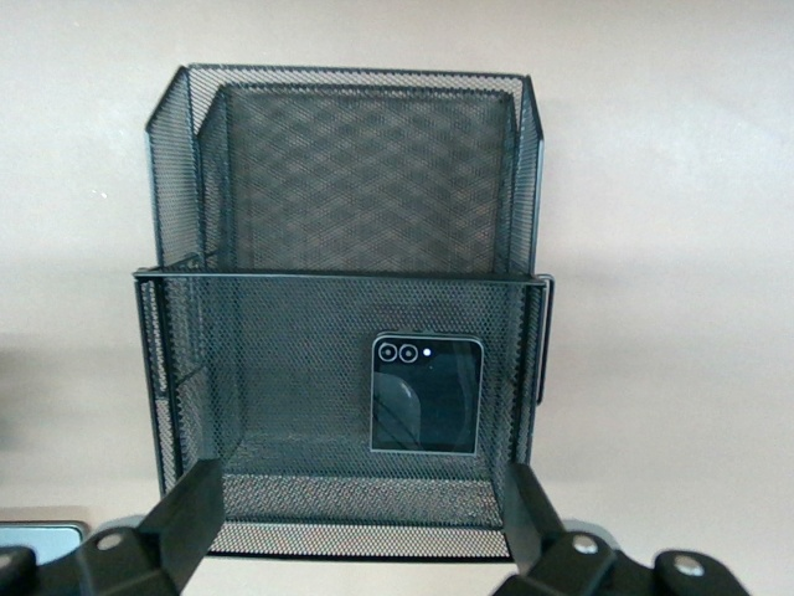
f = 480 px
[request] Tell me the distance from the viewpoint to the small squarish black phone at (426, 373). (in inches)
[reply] I'd estimate 12.2 inches.
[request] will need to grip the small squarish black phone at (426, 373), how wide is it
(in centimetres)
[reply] 7.1 centimetres, roughly.
